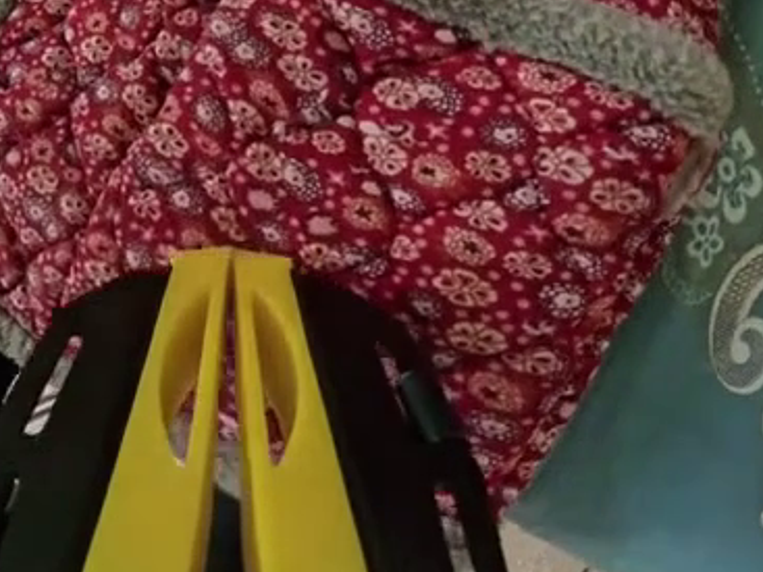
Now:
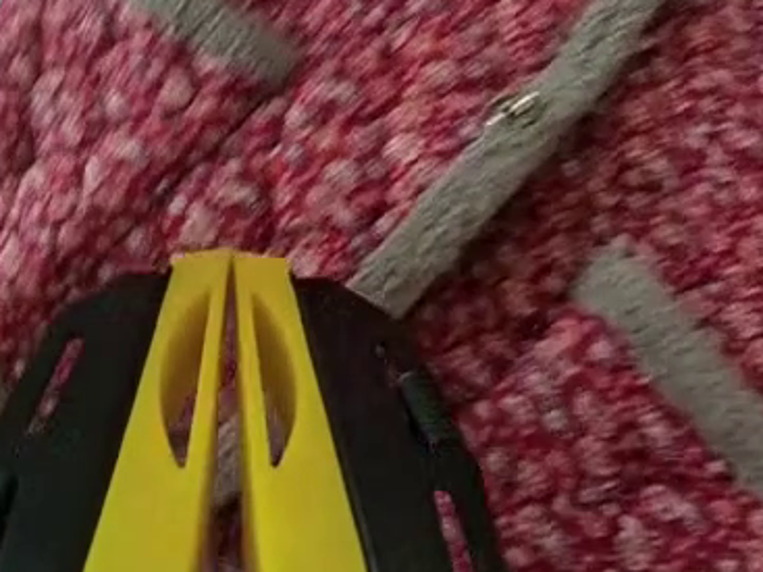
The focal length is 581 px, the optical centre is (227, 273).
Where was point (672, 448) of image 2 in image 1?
[380, 31]
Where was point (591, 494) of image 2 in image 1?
[311, 109]
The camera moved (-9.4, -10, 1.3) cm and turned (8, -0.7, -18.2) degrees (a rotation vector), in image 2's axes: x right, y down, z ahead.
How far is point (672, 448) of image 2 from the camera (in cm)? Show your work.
In image 1: (380, 31)
Lens distortion: too large to triangulate
Depth by eye ≈ 17.5 cm
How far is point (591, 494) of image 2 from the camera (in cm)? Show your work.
In image 1: (311, 109)
Lens distortion: too large to triangulate
Depth by eye ≈ 18.6 cm
